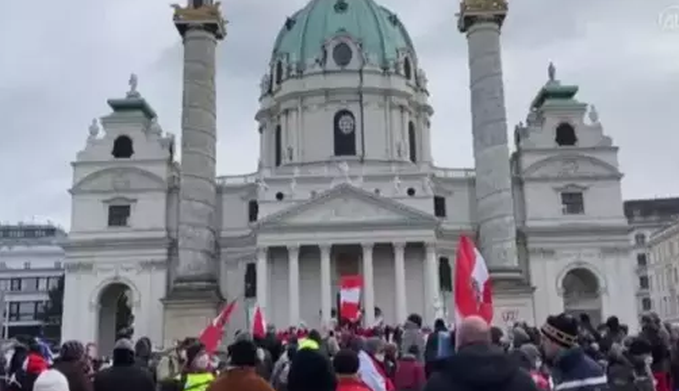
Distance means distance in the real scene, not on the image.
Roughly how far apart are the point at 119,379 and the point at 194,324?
28.8 metres

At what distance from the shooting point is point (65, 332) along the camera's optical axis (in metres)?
51.4

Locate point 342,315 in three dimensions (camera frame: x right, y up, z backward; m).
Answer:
(0.09, -3.29, -21.92)

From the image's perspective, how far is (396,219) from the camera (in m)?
49.9

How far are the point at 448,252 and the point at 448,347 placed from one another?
42.5 metres

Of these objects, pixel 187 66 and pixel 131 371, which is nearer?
pixel 131 371

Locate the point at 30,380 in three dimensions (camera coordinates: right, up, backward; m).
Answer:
(-3.72, -2.23, -9.71)

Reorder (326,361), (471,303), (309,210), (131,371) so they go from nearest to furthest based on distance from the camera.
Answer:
(326,361)
(131,371)
(471,303)
(309,210)

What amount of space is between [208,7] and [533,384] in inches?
1448

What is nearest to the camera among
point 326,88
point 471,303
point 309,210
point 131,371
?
point 131,371

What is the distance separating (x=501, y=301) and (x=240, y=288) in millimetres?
22451

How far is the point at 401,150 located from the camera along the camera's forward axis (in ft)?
198

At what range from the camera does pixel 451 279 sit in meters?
53.3

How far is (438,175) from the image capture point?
185 feet

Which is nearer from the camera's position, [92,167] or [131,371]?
[131,371]

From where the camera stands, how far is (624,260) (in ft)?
168

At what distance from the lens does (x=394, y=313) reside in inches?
2019

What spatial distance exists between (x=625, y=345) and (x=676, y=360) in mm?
1190

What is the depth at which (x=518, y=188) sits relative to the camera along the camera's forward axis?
175 ft

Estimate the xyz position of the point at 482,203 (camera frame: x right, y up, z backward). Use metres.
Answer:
(6.96, -0.39, -38.83)

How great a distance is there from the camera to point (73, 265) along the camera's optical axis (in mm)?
52185

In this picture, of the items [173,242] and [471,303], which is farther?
[173,242]

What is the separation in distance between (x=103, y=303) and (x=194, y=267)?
18.2 meters
